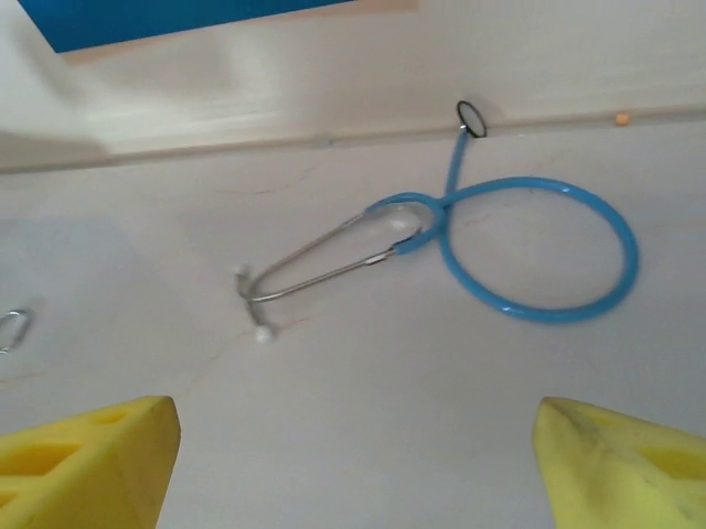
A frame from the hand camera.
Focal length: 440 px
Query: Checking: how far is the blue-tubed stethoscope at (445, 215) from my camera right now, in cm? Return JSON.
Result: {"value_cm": 35.8}
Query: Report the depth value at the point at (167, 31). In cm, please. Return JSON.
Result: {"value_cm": 44.4}
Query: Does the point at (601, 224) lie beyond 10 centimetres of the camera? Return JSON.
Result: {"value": true}
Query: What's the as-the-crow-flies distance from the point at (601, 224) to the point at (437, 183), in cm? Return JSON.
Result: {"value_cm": 13.9}
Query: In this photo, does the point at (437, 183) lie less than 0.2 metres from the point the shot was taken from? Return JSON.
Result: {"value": false}
